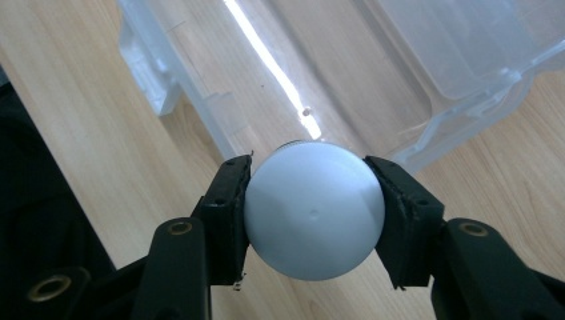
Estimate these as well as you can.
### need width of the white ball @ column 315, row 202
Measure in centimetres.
4.0 cm

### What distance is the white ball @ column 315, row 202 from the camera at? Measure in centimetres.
8.0 cm

